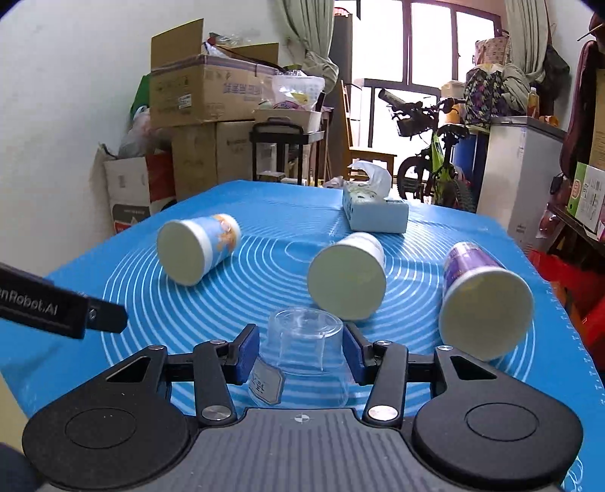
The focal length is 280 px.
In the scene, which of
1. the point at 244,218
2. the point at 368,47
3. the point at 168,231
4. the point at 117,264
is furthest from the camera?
the point at 368,47

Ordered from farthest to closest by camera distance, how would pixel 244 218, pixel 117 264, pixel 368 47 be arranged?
pixel 368 47 → pixel 244 218 → pixel 117 264

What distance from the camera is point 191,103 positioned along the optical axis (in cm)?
71.4

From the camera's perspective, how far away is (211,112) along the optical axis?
0.751m

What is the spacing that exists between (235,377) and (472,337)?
17.9cm

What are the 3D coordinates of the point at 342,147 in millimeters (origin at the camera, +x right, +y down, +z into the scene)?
(292, -844, 1890)

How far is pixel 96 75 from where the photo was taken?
0.772 m

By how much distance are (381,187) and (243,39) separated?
1622 mm

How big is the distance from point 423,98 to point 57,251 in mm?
3231

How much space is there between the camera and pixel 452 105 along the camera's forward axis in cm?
116.7

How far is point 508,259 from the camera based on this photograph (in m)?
0.359

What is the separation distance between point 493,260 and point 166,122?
0.964 m

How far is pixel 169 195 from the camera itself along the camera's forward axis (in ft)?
3.348

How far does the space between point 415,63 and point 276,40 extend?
1636mm

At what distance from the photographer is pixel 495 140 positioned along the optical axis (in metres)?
1.294

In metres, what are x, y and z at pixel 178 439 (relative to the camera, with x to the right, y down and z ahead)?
(-0.024, 0.035, 0.045)

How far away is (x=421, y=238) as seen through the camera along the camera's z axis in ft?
1.338

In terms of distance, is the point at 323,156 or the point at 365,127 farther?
the point at 365,127

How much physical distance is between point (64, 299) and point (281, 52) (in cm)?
205.6

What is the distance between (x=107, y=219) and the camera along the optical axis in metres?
1.130

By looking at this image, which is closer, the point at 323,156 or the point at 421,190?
the point at 421,190

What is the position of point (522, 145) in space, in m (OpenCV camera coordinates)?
(1.034, -0.565, 0.931)

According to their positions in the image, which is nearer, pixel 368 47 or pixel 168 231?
pixel 168 231
